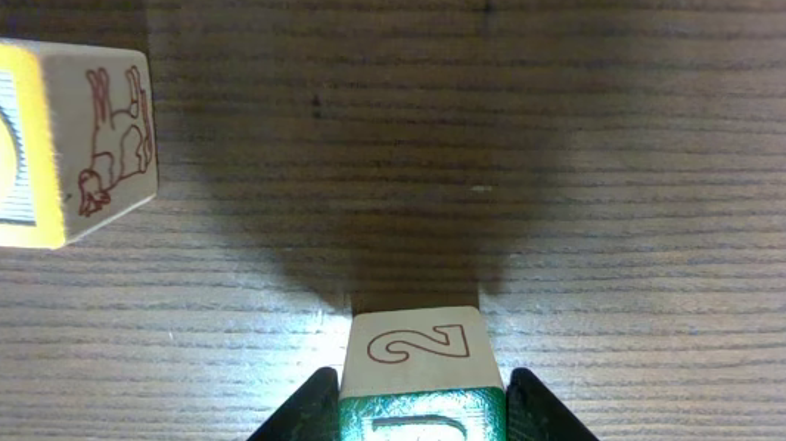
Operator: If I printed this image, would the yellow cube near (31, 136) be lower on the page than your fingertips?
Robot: No.
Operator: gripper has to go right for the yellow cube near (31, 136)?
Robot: No.
